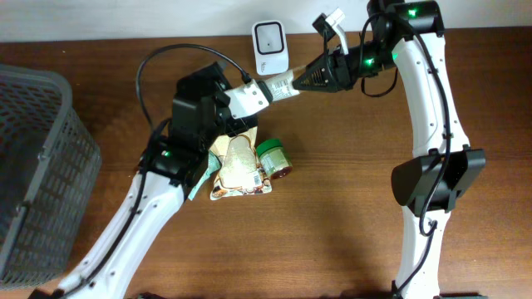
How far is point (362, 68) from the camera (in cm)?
65.6
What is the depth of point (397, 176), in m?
0.597
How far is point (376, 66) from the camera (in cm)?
65.1
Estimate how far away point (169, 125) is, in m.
0.546
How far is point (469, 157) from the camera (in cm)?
51.3
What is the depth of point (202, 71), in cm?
64.8
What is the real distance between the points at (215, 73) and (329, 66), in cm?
19.6
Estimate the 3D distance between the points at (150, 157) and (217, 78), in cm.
18.4
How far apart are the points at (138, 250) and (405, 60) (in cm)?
45.2
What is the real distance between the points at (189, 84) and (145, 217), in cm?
19.2
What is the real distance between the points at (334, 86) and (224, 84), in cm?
19.3
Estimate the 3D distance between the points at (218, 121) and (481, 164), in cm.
39.0
